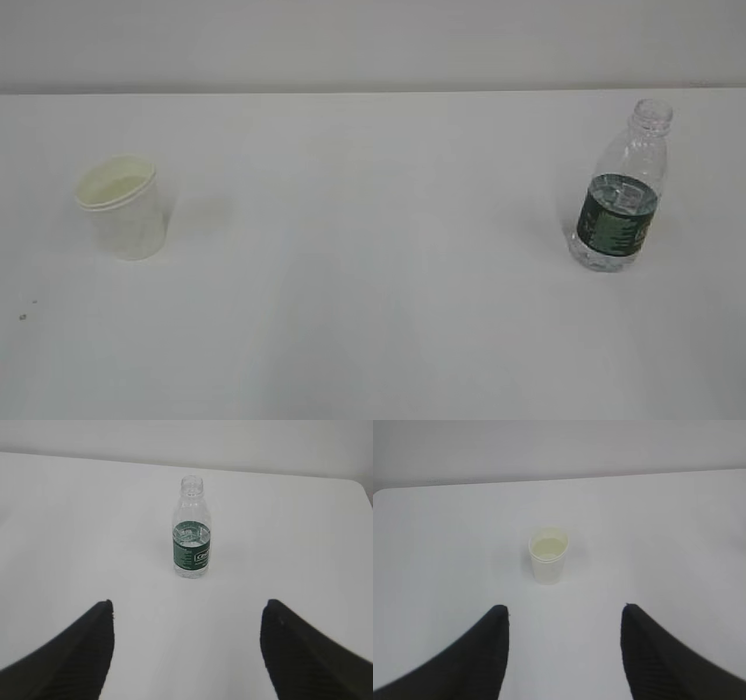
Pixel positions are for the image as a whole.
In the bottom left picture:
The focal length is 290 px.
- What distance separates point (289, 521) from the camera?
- 22.1 inches
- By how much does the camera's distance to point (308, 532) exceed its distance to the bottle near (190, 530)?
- 5.3 inches
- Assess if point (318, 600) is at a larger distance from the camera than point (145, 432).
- Nope
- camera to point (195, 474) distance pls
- 27.0 inches
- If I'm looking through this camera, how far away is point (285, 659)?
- 3.6 inches
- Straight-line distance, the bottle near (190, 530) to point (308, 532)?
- 10.2 inches
